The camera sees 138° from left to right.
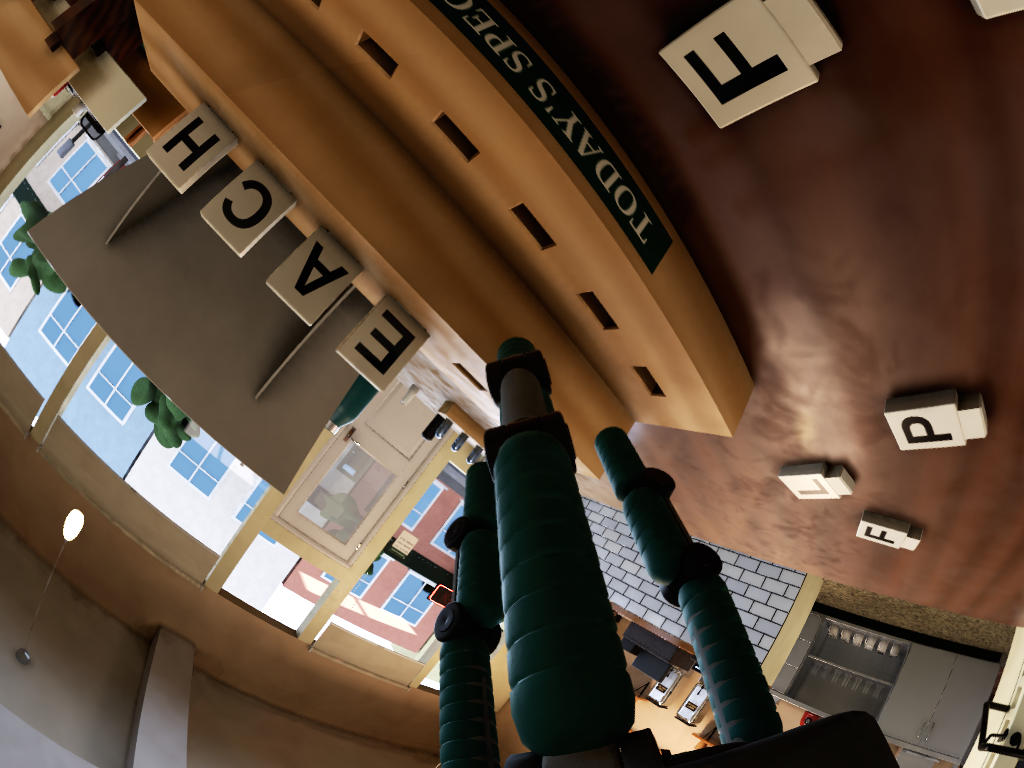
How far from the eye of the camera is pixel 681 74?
0.11 m

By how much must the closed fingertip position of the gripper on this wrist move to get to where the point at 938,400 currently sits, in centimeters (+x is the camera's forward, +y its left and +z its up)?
(-4.1, -19.6, 1.6)

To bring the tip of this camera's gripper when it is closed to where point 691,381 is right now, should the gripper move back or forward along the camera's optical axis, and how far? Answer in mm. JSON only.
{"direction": "forward", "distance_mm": 37}

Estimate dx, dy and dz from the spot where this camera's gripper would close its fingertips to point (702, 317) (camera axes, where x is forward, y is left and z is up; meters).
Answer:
(0.028, -0.086, 0.058)

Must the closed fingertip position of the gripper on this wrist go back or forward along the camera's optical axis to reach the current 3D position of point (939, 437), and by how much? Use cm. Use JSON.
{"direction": "back", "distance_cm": 3.3}

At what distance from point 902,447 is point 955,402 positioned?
5.2 cm

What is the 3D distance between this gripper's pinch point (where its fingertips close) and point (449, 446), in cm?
395.3

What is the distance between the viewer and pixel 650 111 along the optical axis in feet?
0.47

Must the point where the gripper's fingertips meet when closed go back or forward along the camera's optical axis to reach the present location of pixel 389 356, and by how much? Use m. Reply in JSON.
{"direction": "forward", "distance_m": 0.061}

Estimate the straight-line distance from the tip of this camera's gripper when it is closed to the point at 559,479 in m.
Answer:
0.10

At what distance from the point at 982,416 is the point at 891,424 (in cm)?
5.6

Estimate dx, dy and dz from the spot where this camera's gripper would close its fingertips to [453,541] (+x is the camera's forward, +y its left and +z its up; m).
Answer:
(-0.021, 0.034, -0.036)

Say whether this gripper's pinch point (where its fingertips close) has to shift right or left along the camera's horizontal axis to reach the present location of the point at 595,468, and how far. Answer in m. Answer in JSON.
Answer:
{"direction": "right", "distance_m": 0.044}

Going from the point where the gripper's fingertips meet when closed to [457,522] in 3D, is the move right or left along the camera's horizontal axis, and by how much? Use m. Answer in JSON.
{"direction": "left", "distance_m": 0.033}

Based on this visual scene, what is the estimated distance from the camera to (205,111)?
0.16 meters

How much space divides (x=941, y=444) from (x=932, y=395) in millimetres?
34

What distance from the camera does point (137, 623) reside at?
237.1 cm

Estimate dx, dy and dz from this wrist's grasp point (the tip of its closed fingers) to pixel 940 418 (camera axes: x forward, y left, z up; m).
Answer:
(-0.040, -0.201, 0.007)

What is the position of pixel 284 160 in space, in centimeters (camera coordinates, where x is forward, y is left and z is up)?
(16.7, 11.1, 10.9)

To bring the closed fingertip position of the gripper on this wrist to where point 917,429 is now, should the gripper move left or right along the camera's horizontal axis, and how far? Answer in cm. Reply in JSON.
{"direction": "right", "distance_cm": 20.1}
